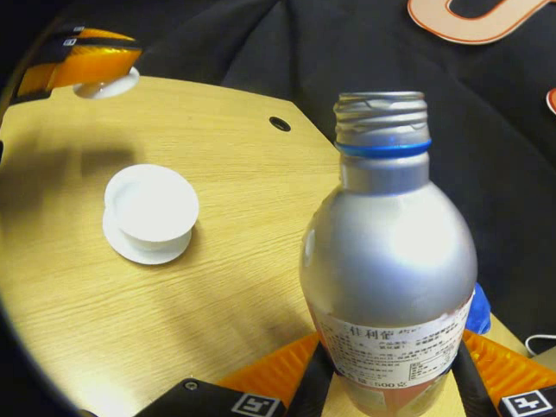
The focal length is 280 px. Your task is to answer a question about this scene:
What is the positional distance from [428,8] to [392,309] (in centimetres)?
59.5

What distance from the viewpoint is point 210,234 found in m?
0.312

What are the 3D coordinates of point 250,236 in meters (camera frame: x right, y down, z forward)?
(-0.034, 0.036, 0.334)

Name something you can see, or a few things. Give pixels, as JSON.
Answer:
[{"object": "white lid", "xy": [109, 86]}, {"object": "desk", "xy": [93, 309]}]

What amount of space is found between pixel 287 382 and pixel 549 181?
0.443 metres

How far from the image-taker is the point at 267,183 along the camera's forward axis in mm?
419

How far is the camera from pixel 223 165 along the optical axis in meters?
0.411

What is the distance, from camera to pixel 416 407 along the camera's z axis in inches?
3.85

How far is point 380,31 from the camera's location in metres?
0.440

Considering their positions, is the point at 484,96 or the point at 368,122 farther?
the point at 484,96

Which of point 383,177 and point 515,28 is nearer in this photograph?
point 383,177

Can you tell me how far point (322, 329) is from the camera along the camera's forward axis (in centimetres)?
9.1

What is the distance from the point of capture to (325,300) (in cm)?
8.0

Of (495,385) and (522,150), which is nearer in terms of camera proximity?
(495,385)

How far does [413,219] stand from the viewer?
69mm

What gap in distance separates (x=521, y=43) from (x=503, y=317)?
0.581 metres

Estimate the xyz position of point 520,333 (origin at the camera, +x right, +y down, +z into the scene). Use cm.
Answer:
(43.5, 29.2, 33.3)

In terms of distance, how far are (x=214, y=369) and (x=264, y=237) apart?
0.186 metres
